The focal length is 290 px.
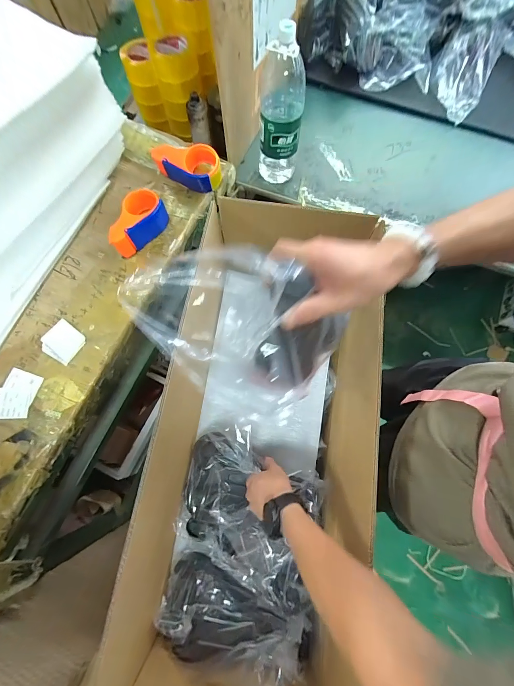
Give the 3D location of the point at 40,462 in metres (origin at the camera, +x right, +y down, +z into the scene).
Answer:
(-0.400, 0.220, 0.541)

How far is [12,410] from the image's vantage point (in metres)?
0.569

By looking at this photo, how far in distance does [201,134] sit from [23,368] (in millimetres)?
726

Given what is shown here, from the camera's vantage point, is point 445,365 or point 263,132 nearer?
point 445,365

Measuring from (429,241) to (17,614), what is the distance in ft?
3.103

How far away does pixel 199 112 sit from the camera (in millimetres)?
724

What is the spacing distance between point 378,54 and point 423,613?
6.827 feet

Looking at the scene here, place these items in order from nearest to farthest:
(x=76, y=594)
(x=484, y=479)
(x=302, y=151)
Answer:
(x=484, y=479) → (x=76, y=594) → (x=302, y=151)

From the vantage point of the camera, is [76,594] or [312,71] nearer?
[76,594]

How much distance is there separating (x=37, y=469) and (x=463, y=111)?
58.17 inches

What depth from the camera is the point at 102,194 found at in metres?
0.718

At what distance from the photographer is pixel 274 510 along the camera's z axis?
0.443 meters

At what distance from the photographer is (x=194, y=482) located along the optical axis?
1.982ft

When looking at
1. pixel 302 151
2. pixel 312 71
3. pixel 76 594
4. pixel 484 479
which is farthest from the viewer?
pixel 312 71

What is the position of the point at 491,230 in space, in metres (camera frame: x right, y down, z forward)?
(0.222, -0.107, 0.278)

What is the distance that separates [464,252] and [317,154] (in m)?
0.786

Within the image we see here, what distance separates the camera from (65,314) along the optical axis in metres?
0.638

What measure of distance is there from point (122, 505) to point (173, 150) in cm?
123.3

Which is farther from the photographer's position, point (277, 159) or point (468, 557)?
point (277, 159)

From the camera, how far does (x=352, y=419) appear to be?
0.591 metres

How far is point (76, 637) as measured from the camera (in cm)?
60.7

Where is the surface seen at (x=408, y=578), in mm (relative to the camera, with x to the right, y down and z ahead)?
(618, 955, 1190)

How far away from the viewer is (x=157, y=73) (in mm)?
711
